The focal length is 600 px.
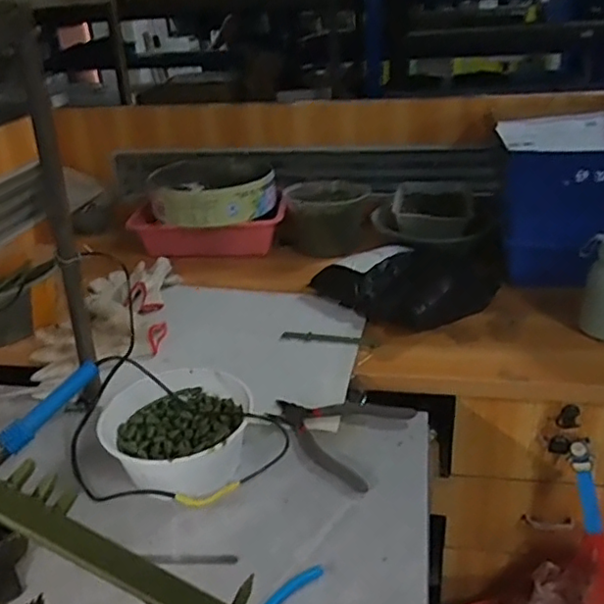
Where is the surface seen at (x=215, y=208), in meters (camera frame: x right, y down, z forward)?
(-0.166, -0.179, 1.153)

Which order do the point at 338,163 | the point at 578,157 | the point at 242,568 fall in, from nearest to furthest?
the point at 242,568, the point at 578,157, the point at 338,163

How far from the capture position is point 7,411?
0.799 metres

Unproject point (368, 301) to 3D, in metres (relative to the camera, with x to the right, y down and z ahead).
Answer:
(0.106, -0.001, 0.964)

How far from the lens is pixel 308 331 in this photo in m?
0.932

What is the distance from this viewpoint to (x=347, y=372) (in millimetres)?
838

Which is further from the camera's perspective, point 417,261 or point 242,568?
point 417,261

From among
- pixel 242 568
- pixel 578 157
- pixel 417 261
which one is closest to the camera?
pixel 242 568

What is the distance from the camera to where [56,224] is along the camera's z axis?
0.748 m

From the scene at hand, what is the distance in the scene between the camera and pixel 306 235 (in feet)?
3.991

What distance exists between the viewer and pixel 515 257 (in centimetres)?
103.7

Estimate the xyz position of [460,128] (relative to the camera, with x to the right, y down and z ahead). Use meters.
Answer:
(0.317, -0.347, 1.211)

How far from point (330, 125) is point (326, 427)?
0.824m

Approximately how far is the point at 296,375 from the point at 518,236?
454 millimetres

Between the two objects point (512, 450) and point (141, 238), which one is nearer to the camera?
point (512, 450)

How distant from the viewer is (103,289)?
1074 millimetres

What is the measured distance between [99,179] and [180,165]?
0.730ft

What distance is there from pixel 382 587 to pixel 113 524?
11.02 inches

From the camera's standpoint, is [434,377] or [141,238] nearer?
[434,377]

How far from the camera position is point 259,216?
1.179 m

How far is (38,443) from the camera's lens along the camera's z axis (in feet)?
2.489

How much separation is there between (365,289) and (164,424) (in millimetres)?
399

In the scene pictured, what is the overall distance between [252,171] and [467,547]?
86.6cm
